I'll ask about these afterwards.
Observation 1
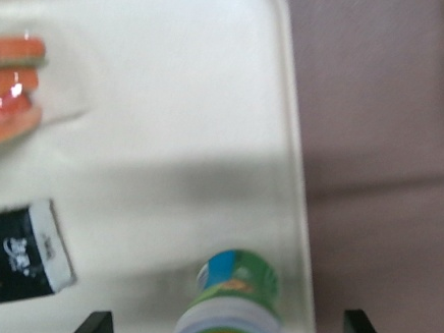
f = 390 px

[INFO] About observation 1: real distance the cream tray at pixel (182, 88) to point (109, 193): 7.8 centimeters
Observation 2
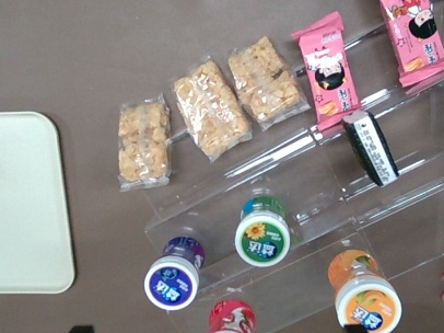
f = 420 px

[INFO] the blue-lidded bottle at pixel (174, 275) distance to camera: 43.1 centimeters
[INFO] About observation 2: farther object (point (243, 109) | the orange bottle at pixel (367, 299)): point (243, 109)
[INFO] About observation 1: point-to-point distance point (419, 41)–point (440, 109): 4.0 centimeters
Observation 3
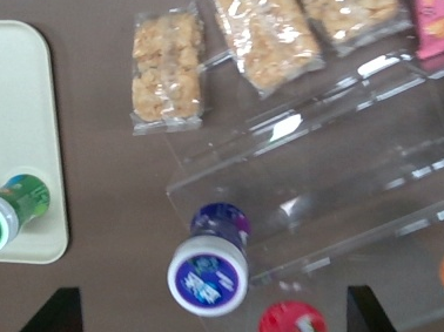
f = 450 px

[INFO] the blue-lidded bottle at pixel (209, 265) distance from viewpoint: 31.5 centimeters
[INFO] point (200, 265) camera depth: 31.6 centimeters
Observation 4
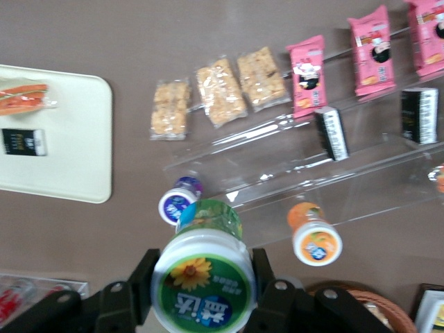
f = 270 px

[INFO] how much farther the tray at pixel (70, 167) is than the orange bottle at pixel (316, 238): 25.1 centimeters
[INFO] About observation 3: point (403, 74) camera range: 41.6 centimeters
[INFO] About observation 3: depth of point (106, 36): 44.8 centimeters
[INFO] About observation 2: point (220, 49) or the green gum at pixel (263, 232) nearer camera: the green gum at pixel (263, 232)
